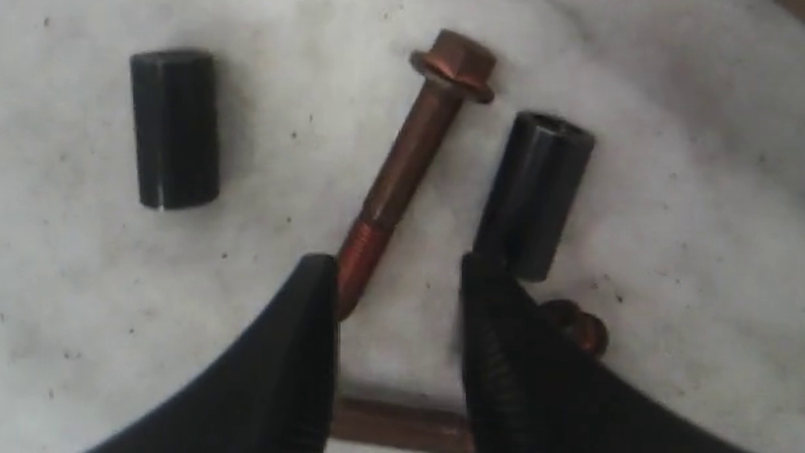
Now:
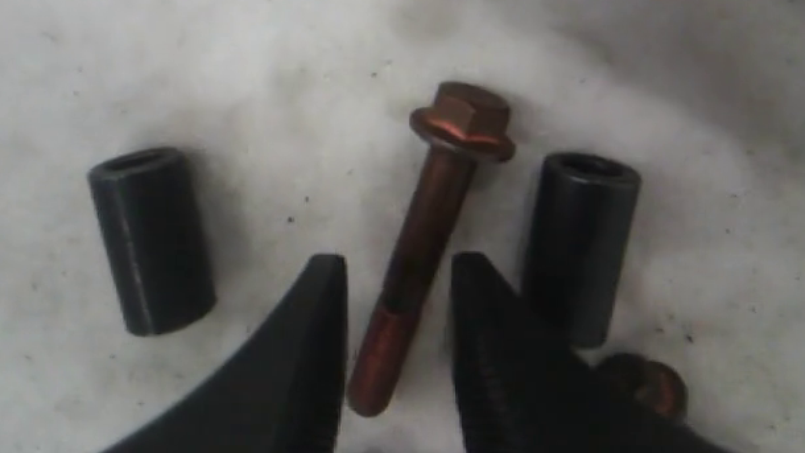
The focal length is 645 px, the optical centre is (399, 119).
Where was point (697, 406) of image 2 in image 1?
[619, 359]
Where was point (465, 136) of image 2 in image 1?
[454, 75]
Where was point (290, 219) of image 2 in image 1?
[294, 135]
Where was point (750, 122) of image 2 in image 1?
[700, 109]
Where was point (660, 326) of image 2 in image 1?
[596, 280]
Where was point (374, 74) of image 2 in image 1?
[386, 15]
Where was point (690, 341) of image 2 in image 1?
[620, 301]
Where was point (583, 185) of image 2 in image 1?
[546, 131]
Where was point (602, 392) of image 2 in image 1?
on the gripper
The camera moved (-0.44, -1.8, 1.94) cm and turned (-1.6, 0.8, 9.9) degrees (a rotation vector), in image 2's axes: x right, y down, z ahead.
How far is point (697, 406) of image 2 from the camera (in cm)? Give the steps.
In image 1: (619, 359)
Lens distortion: small
Without the rotation = (619, 359) rotated by (1.6, -0.8, -9.9) degrees = (643, 298)
Disparity in y = 298 - 406 = -108 px
Pixels from centre = 298 - 119 = 179 px
Depth = (focal length * move down - pixels from centre * move ahead) / disparity = (645 * (-1.8) - 179 * 1.94) / (-108) = (-1161 - 347.26) / (-108) = -1508.26 / (-108) = 14.0 cm
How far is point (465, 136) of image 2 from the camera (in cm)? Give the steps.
In image 1: (454, 75)
Lens distortion: small
Without the rotation = (454, 75) rotated by (1.6, -0.8, -9.9) degrees = (435, 49)
Disparity in y = 49 - 136 = -87 px
Pixels from centre = 49 - 119 = -70 px
Depth = (focal length * move down - pixels from centre * move ahead) / disparity = (645 * (-1.8) - (-70) * 1.94) / (-87) = (-1161 - (-135.8)) / (-87) = -1025.2 / (-87) = 11.8 cm
